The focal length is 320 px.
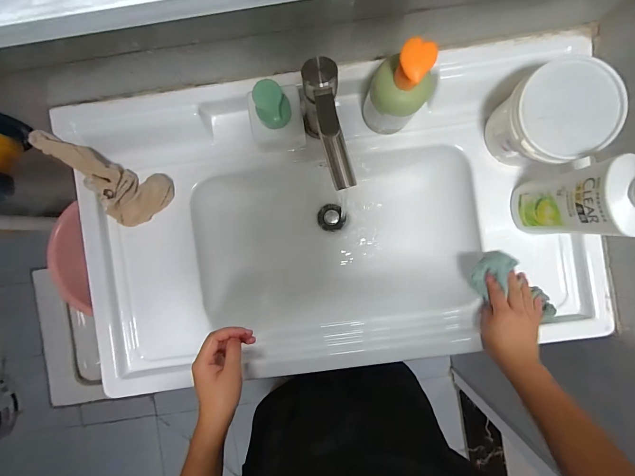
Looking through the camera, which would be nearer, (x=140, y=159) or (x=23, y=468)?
(x=140, y=159)

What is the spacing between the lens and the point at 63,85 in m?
0.49

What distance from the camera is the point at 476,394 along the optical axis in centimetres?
116.7

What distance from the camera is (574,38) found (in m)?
0.47

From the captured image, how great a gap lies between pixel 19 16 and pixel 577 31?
63.8 centimetres

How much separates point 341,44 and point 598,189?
391 millimetres

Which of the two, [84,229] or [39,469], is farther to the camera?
[39,469]

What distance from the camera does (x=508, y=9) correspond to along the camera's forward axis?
506 mm

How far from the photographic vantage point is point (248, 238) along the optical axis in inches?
23.69

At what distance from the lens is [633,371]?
0.48m

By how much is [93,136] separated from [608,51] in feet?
2.52

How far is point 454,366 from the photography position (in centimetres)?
125.4

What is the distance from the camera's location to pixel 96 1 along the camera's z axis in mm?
183

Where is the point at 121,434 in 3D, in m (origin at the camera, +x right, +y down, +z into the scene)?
(-0.808, 0.808, 1.338)

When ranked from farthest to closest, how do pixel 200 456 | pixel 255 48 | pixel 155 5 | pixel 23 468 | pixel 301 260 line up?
pixel 23 468, pixel 301 260, pixel 255 48, pixel 200 456, pixel 155 5

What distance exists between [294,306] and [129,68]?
47.6cm

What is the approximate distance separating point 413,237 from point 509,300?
8.23 inches

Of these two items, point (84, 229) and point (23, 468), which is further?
point (23, 468)

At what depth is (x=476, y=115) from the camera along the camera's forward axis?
519mm

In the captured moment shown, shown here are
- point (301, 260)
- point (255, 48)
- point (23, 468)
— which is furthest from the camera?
point (23, 468)

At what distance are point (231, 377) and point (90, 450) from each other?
1.39m

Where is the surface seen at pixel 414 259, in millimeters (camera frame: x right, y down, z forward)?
(194, 43, 650)

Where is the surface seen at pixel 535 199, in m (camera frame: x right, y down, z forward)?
(0.308, -0.055, 0.459)
